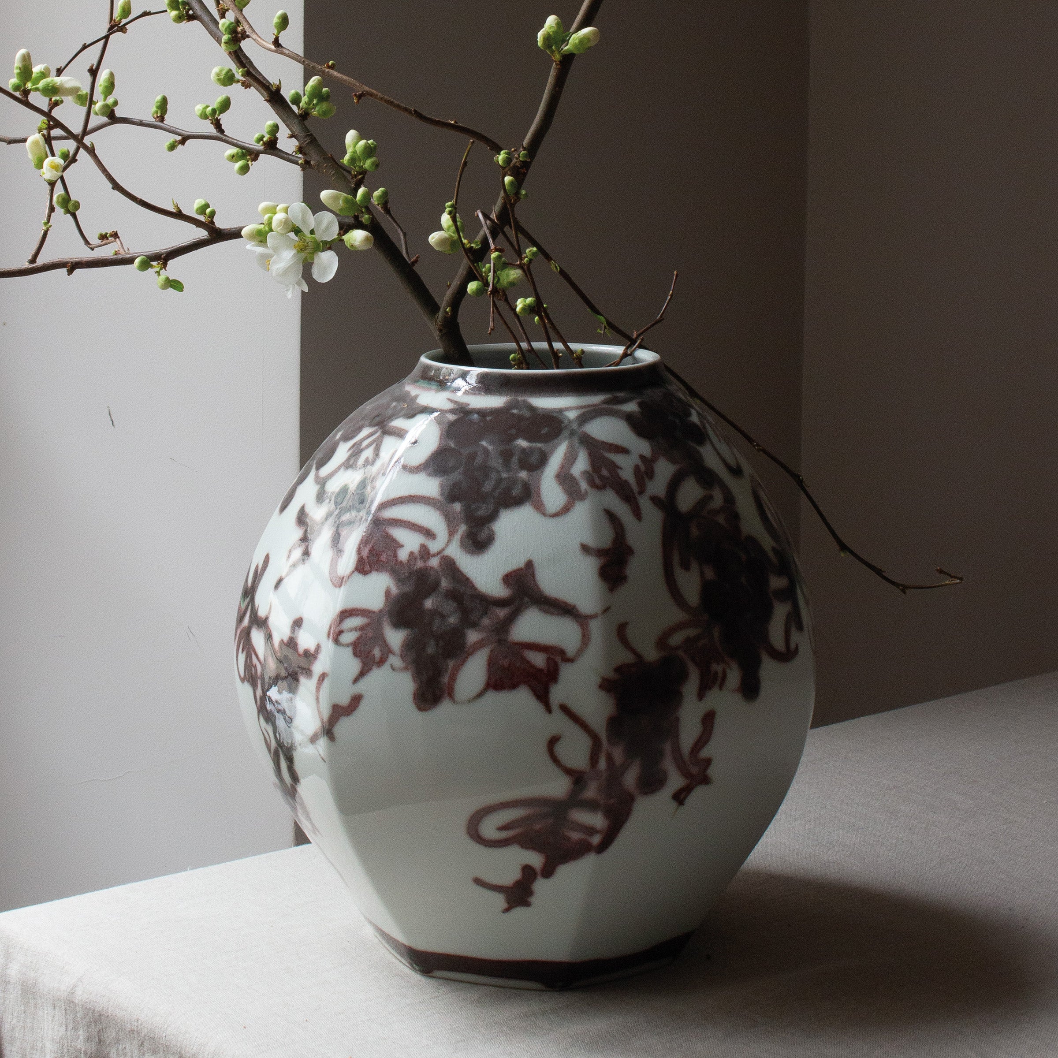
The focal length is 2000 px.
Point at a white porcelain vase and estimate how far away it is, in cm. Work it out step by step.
Location: (527, 664)
Edge pixels: (501, 346), (553, 986)
Size in the image = sqrt((553 - 501)**2 + (986 - 346)**2) = 642 px
Physical size ~ 29.2 cm
Distance from the camera = focal length * physical size / size in the image = 2000 * 29.2 / 642 = 91.0 cm
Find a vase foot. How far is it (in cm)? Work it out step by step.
Location: (532, 967)
Edge pixels: (380, 939), (672, 961)
Size in the image = sqrt((672 - 380)**2 + (961 - 939)**2) = 293 px
Physical size ~ 14.1 cm
Distance from the camera = focal length * physical size / size in the image = 2000 * 14.1 / 293 = 96.2 cm
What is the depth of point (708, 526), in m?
0.922
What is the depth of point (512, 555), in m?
0.890
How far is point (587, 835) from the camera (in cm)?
89.8
